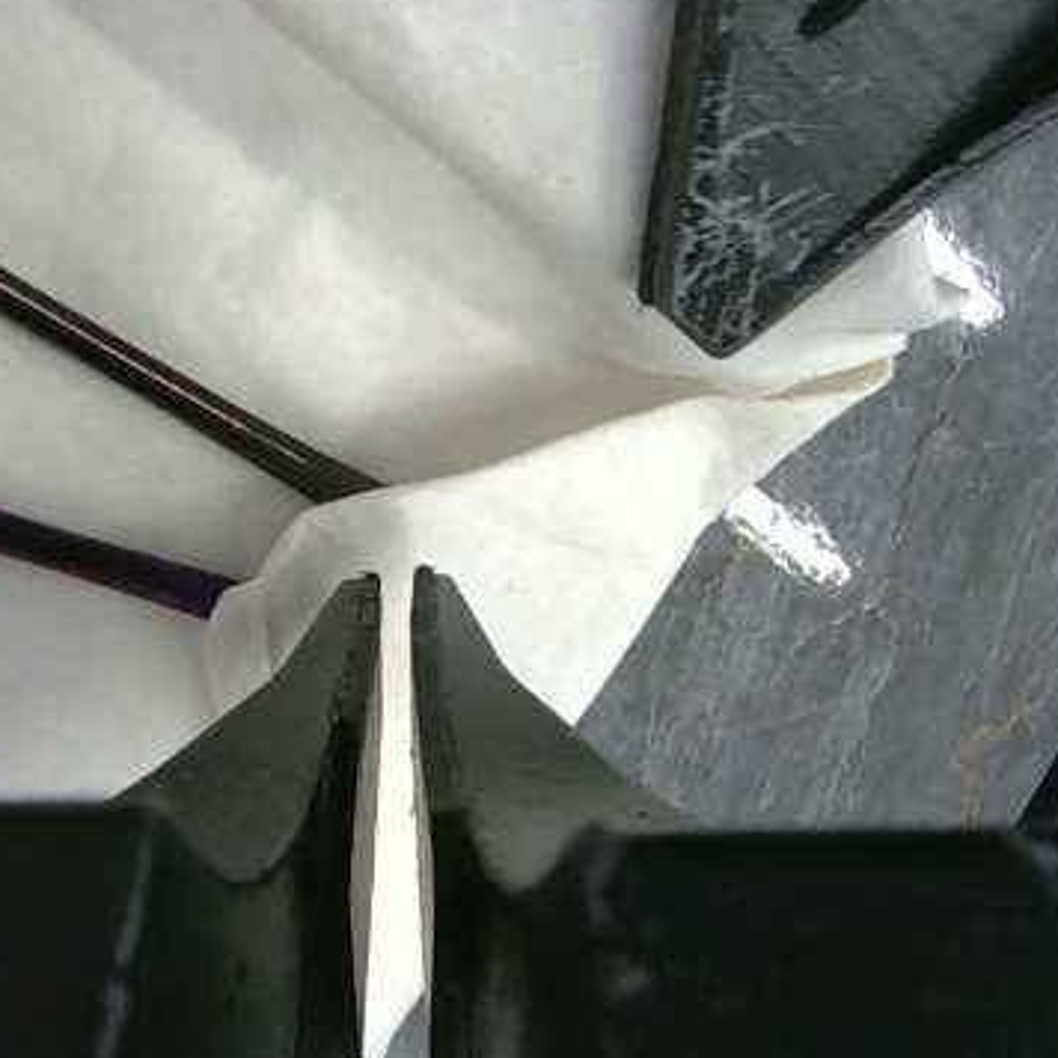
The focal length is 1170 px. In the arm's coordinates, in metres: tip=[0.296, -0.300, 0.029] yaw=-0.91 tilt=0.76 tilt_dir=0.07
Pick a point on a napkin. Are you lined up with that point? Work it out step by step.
Napkin: at (334, 173)
Spot straight below the gripper: (389, 602)
Offset right in the picture ~ -0.007 m
Offset up in the picture ~ 0.054 m
Picture right, in the arm's axes = (cos(yaw), sin(yaw)) = (cos(-0.91), sin(-0.91)) = (0.614, -0.790)
Picture up, in the arm's axes = (-sin(yaw), cos(yaw)) = (0.790, 0.614)
Move = offset right * picture right + offset up * picture up = -0.007 * (0.614, -0.790) + 0.054 * (0.790, 0.614) = (0.038, 0.039) m
New position = tip + move = (0.296, -0.300) + (0.038, 0.039) = (0.334, -0.261) m
Length of the move = sqrt(0.038**2 + 0.039**2) = 0.054 m
Lined up (within 0.02 m)? 0.054 >= 0.02, so no
